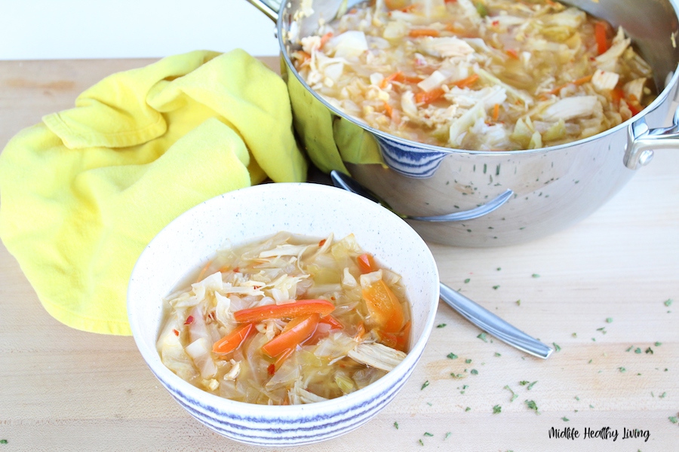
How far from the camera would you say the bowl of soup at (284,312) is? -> 48.5 centimeters.
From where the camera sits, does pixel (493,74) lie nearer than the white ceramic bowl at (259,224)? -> Nope.
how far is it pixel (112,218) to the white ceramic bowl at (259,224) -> 8.2 centimeters.
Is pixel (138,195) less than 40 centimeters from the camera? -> Nope.
